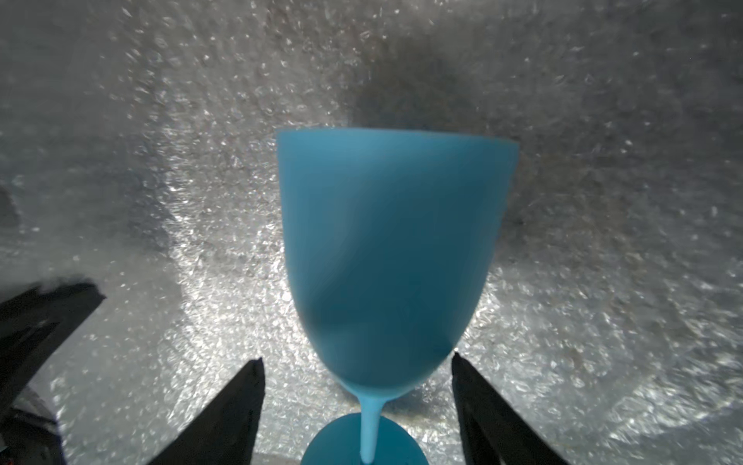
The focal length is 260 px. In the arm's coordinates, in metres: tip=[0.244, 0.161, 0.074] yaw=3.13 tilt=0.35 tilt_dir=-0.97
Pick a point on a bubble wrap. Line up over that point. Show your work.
Bubble wrap: at (151, 92)
Going straight down, the gripper lands at: (364, 377)
Offset right in the image ≈ -0.157 m
Offset up in the image ≈ 0.118 m
Image right, in the arm's axes = (cos(yaw), sin(yaw)) = (cos(3.13), sin(3.13)) = (-1.000, 0.012)
Image up, in the arm's axes = (-sin(yaw), cos(yaw)) = (-0.012, -1.000)
Move = offset right × image right + offset up × image up = -0.157 × (-1.000, 0.012) + 0.118 × (-0.012, -1.000) = (0.156, -0.120) m
Target = tip + move = (0.244, 0.161) + (0.156, -0.120) = (0.400, 0.041) m
Length of the move = √(0.156² + (-0.120)²) = 0.197 m
Already lined up (within 0.02 m)? 0.197 ≥ 0.02, so no
